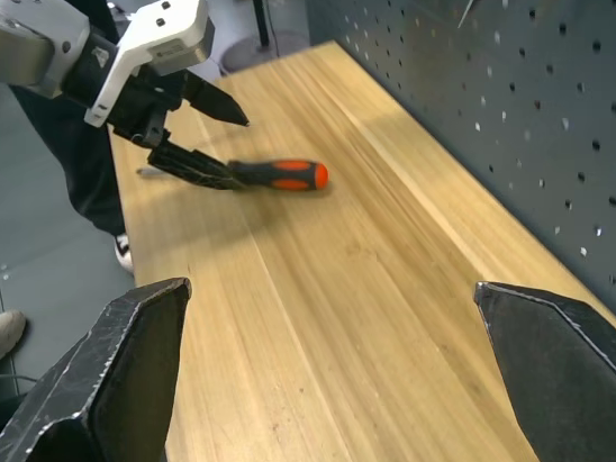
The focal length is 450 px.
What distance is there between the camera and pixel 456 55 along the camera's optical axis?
0.342m

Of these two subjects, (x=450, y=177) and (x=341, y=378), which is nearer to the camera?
(x=341, y=378)

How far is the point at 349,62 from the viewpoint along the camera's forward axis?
0.518 meters

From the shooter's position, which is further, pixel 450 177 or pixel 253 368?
pixel 450 177

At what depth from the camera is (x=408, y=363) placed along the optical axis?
267mm

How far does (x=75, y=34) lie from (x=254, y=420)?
26.7cm

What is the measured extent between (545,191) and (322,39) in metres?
0.388

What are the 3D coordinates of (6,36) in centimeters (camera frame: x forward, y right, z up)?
(25.3, -17.3, 11.2)

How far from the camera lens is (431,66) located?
14.98 inches

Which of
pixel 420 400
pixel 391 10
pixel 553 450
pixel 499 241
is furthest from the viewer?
pixel 391 10

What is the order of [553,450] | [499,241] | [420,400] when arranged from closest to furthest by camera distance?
1. [553,450]
2. [420,400]
3. [499,241]

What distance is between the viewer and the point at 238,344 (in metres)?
0.285

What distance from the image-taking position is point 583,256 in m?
0.289

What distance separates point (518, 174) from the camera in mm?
322

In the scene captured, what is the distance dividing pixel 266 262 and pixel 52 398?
27.1 cm

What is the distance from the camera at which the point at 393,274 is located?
0.311m

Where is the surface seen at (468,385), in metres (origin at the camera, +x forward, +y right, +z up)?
(0.255, 0.093, -0.089)

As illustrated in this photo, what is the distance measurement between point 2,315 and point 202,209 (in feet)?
3.071

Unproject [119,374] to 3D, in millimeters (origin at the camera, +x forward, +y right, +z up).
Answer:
(64, -28, -21)

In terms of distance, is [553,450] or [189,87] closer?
[553,450]

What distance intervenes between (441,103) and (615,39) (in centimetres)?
16.6

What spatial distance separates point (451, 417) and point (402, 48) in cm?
31.7

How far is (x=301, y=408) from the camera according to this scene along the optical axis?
25.4cm
